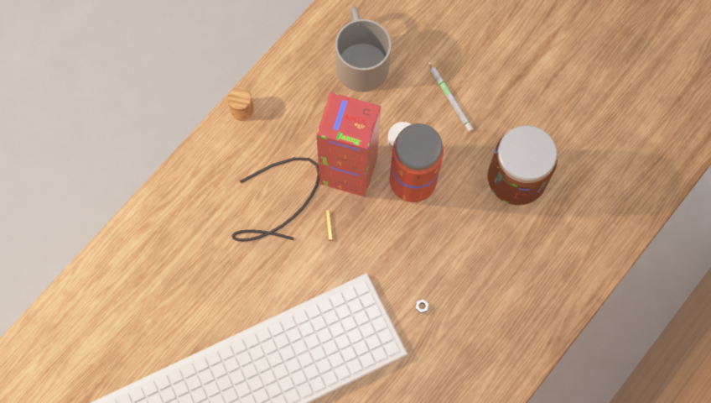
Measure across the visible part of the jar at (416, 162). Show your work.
Physical size ≈ 6.6 cm
Opposite edges: (392, 160), (440, 165)
Size in the image = √((440 − 392)² + (165 − 160)²) = 48 px
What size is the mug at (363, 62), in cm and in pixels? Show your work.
Physical size ≈ 10.7 cm
Opposite edges: (363, 19), (363, 91)
Size in the image = 91 − 19 = 72 px
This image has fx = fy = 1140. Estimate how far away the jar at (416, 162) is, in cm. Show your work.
Depth = focal length × physical size / size in the image = 1140 × 6.6 / 48 = 156.8 cm
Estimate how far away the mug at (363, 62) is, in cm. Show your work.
Depth = focal length × physical size / size in the image = 1140 × 10.7 / 72 = 169.4 cm
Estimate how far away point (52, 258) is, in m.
2.337
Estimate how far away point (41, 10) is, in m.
2.507
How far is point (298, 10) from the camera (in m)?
2.512
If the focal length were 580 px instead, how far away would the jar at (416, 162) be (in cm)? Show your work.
Depth = focal length × physical size / size in the image = 580 × 6.6 / 48 = 79.8 cm
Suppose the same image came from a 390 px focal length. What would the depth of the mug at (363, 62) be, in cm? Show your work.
Depth = focal length × physical size / size in the image = 390 × 10.7 / 72 = 58.0 cm
